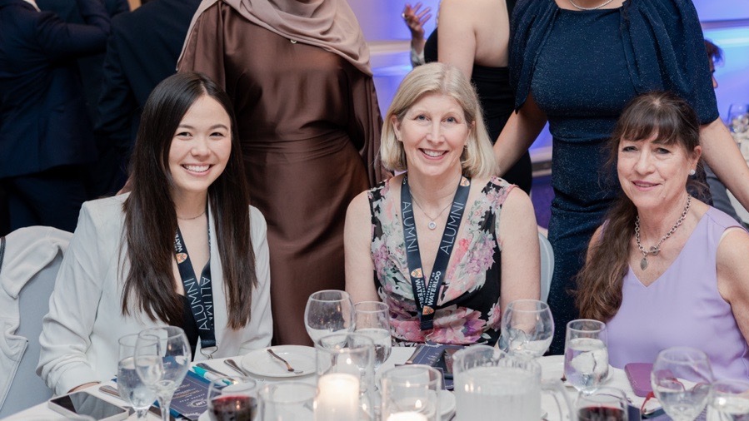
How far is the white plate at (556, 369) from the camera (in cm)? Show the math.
Edge pixels: (541, 368), (614, 368)
Physical span ≈ 14.6 cm
Span in the image = 614 − 541 = 73 px
Focal length ≈ 950 px
Distance from the camera = focal length × physical span / span in the image = 950 × 14.6 / 73 = 190.0 cm
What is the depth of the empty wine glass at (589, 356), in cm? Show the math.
Edge pixels: (586, 318), (586, 393)
Physical span ≈ 12.5 cm
Span in the image = 393 − 318 = 75 px
Distance from the camera = focal length × physical span / span in the image = 950 × 12.5 / 75 = 158.3 cm
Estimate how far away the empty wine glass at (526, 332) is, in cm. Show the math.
Edge pixels: (526, 299), (526, 356)
Physical span ≈ 10.3 cm
Span in the image = 356 − 299 = 57 px
Distance from the camera = focal length × physical span / span in the image = 950 × 10.3 / 57 = 171.7 cm
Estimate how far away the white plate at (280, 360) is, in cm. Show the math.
Edge pixels: (240, 364), (316, 360)
Physical span ≈ 15.3 cm
Span in the image = √((316 − 240)² + (364 − 360)²) = 76 px
Distance from the camera = focal length × physical span / span in the image = 950 × 15.3 / 76 = 191.2 cm
